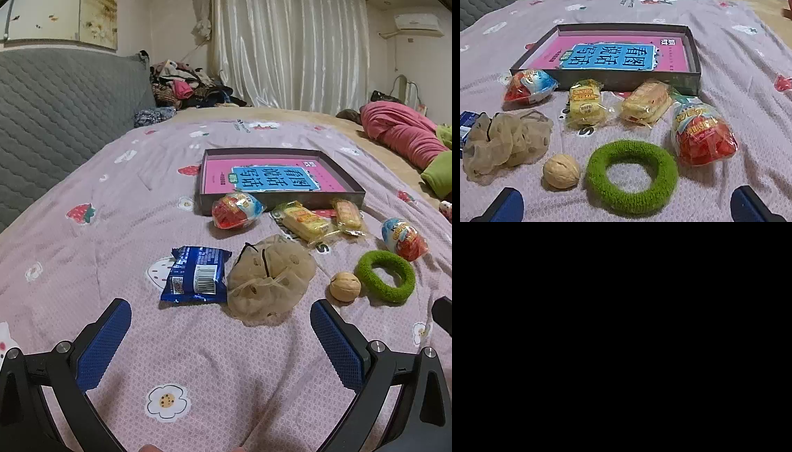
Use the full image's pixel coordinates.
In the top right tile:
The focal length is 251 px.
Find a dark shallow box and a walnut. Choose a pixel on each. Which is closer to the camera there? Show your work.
Dark shallow box: at (631, 81), depth ≈ 36.4 cm
Walnut: at (561, 172), depth ≈ 20.8 cm
Comparison: 20.8 < 36.4
Answer: walnut
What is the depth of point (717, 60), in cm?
44.0
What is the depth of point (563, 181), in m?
0.208
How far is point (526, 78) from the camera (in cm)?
32.8
